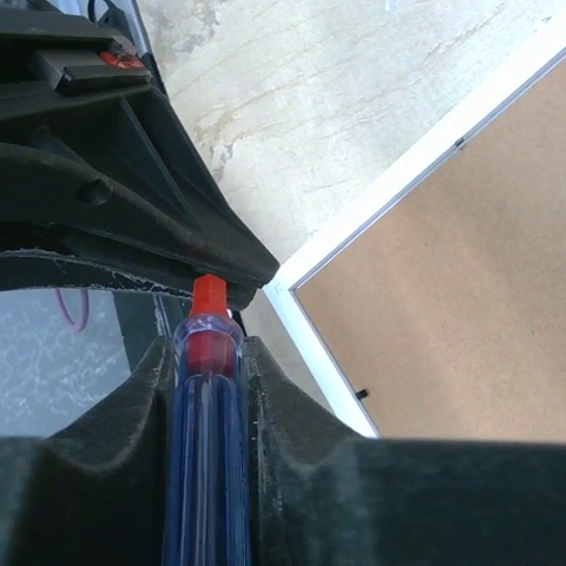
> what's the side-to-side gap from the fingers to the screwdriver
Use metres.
Right by 0.003 metres.
